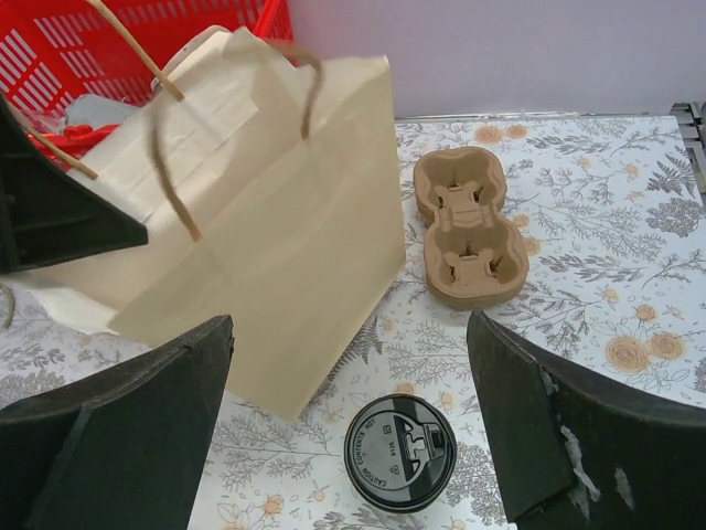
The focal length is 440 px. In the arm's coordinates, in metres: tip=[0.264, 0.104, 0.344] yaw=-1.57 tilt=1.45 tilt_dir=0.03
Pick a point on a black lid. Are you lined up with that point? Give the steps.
Black lid: at (400, 442)
Spot straight below the gripper: (406, 452)
Gap right in the picture ≈ -0.004 m
Gap up in the picture ≈ 0.008 m
Picture right, in the arm's axes = (cos(yaw), sin(yaw)) = (cos(-1.57), sin(-1.57)) = (0.001, -1.000)
Picture up, in the arm's axes = (-sin(yaw), cos(yaw)) = (1.000, 0.001)
Move = gap right * picture right + gap up * picture up = -0.004 * (0.001, -1.000) + 0.008 * (1.000, 0.001) = (0.008, 0.004) m
Goal = tip + move = (0.264, 0.104) + (0.008, 0.004) = (0.272, 0.108) m
Distance to move = sqrt(0.008^2 + 0.004^2) = 0.009 m
Lined up (within 0.02 m)? 0.009 < 0.02, so yes
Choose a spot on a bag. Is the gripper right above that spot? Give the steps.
Bag: at (298, 254)
Spot straight below the gripper: (406, 452)
Gap right in the picture ≈ -0.066 m
Gap up in the picture ≈ 0.124 m
Picture right, in the arm's axes = (cos(yaw), sin(yaw)) = (cos(-1.57), sin(-1.57)) = (0.001, -1.000)
Picture up, in the arm's axes = (-sin(yaw), cos(yaw)) = (1.000, 0.001)
Move = gap right * picture right + gap up * picture up = -0.066 * (0.001, -1.000) + 0.124 * (1.000, 0.001) = (0.124, 0.066) m
Goal = tip + move = (0.264, 0.104) + (0.124, 0.066) = (0.388, 0.170) m
Distance to move = sqrt(0.124^2 + 0.066^2) = 0.140 m
Lined up (within 0.02 m)? 0.140 >= 0.02, so no
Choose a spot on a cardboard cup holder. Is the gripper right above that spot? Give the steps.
Cardboard cup holder: at (477, 264)
Spot straight below the gripper: (406, 452)
Gap right in the picture ≈ 0.088 m
Gap up in the picture ≈ 0.216 m
Picture right, in the arm's axes = (cos(yaw), sin(yaw)) = (cos(-1.57), sin(-1.57)) = (0.001, -1.000)
Picture up, in the arm's axes = (-sin(yaw), cos(yaw)) = (1.000, 0.001)
Move = gap right * picture right + gap up * picture up = 0.088 * (0.001, -1.000) + 0.216 * (1.000, 0.001) = (0.216, -0.088) m
Goal = tip + move = (0.264, 0.104) + (0.216, -0.088) = (0.480, 0.016) m
Distance to move = sqrt(0.216^2 + (-0.088)^2) = 0.233 m
Lined up (within 0.02 m)? 0.233 >= 0.02, so no
